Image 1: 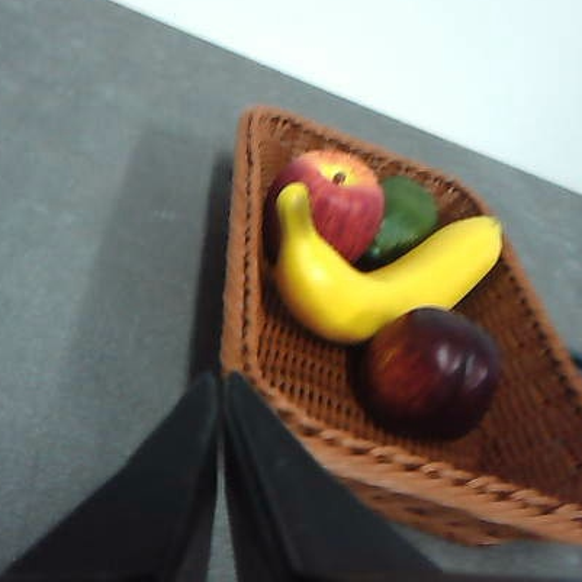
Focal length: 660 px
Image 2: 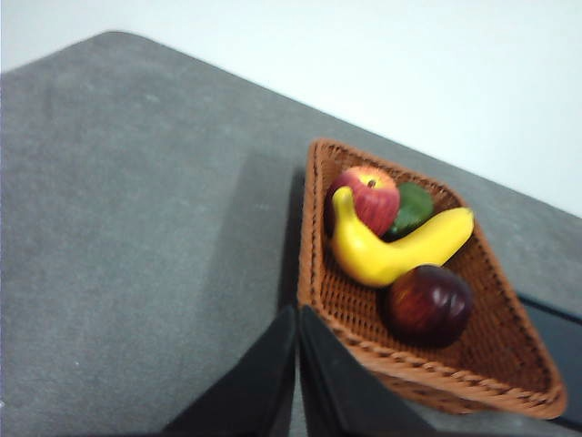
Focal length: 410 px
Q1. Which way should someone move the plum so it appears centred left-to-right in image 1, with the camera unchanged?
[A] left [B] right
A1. [A] left

